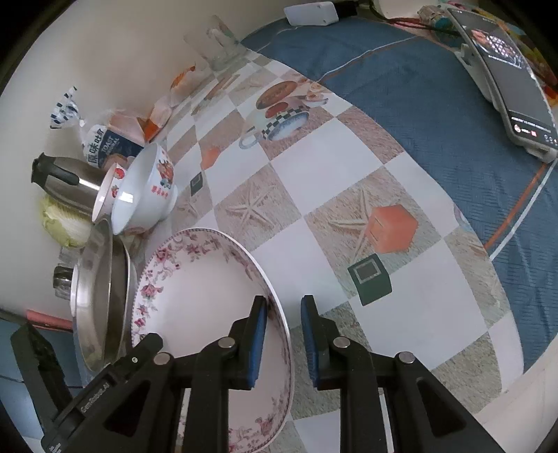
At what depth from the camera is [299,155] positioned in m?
0.16

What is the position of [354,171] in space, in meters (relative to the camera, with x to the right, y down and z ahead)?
(0.048, -0.050, 0.133)

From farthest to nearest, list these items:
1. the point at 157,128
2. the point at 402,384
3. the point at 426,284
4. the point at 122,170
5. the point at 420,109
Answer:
the point at 157,128, the point at 122,170, the point at 420,109, the point at 426,284, the point at 402,384

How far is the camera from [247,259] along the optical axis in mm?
123

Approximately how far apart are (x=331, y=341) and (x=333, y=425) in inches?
3.03

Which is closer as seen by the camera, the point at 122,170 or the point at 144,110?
the point at 122,170

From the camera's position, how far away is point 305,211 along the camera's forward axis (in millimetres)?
144

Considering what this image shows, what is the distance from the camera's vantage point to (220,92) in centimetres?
26.5

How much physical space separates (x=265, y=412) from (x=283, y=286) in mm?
86

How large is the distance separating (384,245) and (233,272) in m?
0.10

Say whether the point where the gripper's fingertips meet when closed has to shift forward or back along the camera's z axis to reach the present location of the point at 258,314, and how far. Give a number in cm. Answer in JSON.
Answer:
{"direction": "back", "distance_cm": 3.0}

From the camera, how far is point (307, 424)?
0.340ft

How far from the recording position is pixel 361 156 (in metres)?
0.13

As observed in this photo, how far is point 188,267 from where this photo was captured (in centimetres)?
17.3

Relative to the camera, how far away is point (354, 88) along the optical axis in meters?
0.15

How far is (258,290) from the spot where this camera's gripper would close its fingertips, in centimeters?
1.9

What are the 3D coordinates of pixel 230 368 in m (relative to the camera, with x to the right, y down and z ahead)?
(-0.019, 0.045, 0.067)

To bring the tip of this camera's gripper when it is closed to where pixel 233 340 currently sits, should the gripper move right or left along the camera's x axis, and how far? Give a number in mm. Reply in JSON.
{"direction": "left", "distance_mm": 21}

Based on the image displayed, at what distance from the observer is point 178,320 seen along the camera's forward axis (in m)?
0.17

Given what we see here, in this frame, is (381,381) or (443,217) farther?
(443,217)

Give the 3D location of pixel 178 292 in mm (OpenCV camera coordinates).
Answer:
(-96, 43, 177)

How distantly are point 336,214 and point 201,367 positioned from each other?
11.3 cm

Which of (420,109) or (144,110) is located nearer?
(420,109)

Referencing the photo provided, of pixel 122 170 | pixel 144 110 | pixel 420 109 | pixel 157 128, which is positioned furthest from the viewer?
pixel 144 110

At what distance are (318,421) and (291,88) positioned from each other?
0.30 meters

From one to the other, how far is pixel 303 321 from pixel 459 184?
0.13 meters

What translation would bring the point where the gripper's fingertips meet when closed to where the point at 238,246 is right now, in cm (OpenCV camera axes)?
(-2.8, -3.6, -0.4)
